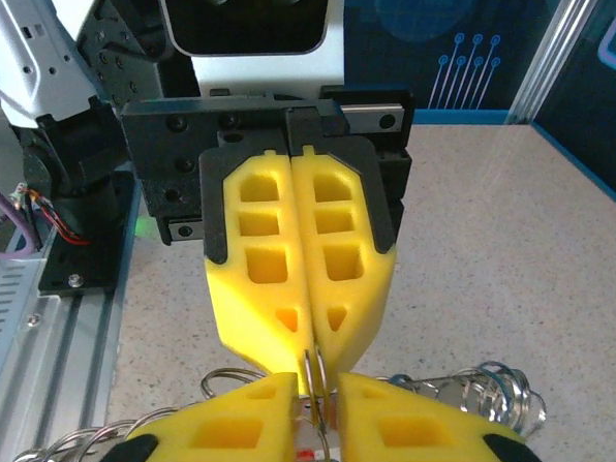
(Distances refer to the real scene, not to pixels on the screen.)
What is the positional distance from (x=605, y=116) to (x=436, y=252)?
0.458 meters

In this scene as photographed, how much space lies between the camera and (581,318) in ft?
1.459

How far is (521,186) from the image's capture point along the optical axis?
63.1cm

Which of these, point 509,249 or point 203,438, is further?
point 509,249

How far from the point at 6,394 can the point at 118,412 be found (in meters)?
0.093

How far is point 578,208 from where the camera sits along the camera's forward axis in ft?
1.982

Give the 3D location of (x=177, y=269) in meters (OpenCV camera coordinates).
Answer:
(-0.142, 0.042, 0.439)

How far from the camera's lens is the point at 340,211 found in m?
0.114

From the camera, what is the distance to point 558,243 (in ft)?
1.761

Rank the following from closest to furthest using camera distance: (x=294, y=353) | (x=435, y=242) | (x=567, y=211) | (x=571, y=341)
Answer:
(x=294, y=353) < (x=571, y=341) < (x=435, y=242) < (x=567, y=211)

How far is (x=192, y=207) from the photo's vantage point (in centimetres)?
15.4

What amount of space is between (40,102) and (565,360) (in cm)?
54.0

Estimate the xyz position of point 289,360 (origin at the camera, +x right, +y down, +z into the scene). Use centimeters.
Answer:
(-0.4, 3.0, 9.4)

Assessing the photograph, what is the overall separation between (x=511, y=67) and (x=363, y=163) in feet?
2.723

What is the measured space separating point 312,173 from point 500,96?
0.861 m

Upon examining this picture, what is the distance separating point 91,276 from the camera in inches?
15.98

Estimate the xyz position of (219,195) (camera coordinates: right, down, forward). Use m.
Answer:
(-0.024, -0.010, 0.111)

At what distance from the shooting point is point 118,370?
1.143 ft

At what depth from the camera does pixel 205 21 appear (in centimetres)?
11.1

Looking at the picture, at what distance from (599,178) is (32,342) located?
85.3cm

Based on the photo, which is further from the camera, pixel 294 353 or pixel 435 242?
pixel 435 242

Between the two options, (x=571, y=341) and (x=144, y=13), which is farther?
(x=571, y=341)

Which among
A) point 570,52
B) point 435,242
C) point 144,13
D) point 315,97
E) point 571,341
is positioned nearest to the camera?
point 315,97
